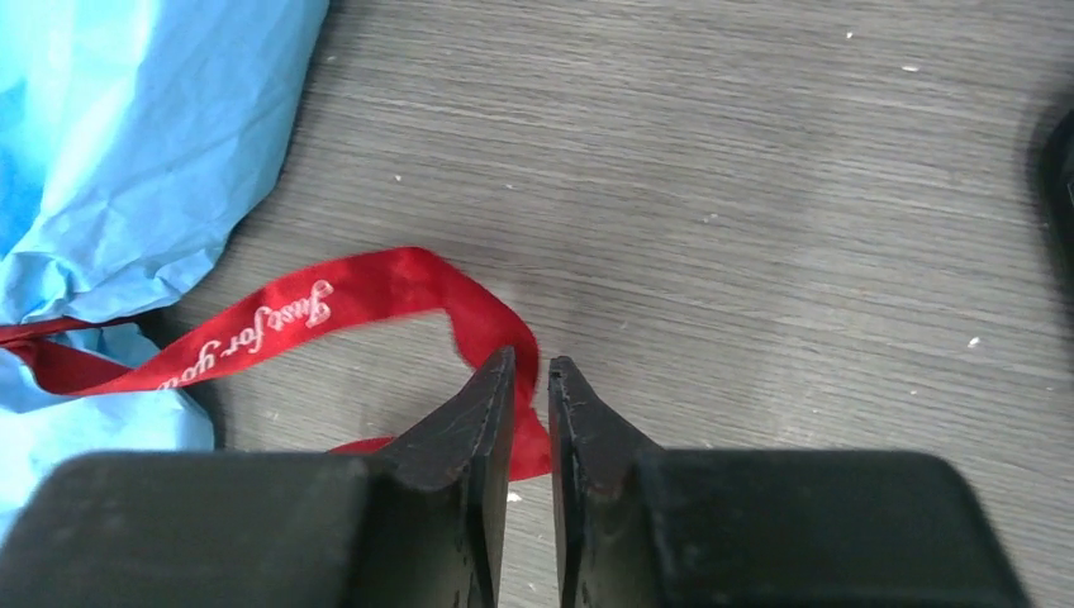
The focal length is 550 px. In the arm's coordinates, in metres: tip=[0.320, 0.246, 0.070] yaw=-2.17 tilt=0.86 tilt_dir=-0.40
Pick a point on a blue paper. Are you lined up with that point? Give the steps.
Blue paper: at (151, 85)
Spot straight below the gripper: (565, 344)
Gap right in the image ≈ -0.103 m
Gap up in the image ≈ 0.076 m
Image right, in the arm's axes = (cos(yaw), sin(yaw)) = (cos(-2.17), sin(-2.17)) = (-0.564, -0.826)
Image up, in the arm's axes = (-sin(yaw), cos(yaw)) = (0.826, -0.564)
Move = gap right * image right + gap up * image up = -0.103 * (-0.564, -0.826) + 0.076 * (0.826, -0.564) = (0.121, 0.042) m
Goal = tip + move = (0.320, 0.246) + (0.121, 0.042) = (0.441, 0.288) m
Length of the move = sqrt(0.121^2 + 0.042^2) = 0.128 m
Lined up (within 0.02 m)? 0.128 >= 0.02, so no
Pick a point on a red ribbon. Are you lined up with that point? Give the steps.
Red ribbon: at (393, 284)
Spot straight below the gripper: (565, 344)
Gap right in the image ≈ -0.064 m
Gap up in the image ≈ 0.021 m
Image right, in the arm's axes = (cos(yaw), sin(yaw)) = (cos(-2.17), sin(-2.17)) = (-0.564, -0.826)
Image up, in the arm's axes = (-sin(yaw), cos(yaw)) = (0.826, -0.564)
Move = gap right * image right + gap up * image up = -0.064 * (-0.564, -0.826) + 0.021 * (0.826, -0.564) = (0.053, 0.041) m
Goal = tip + move = (0.320, 0.246) + (0.053, 0.041) = (0.373, 0.287) m
Length of the move = sqrt(0.053^2 + 0.041^2) = 0.067 m
Lined up (within 0.02 m)? 0.067 >= 0.02, so no
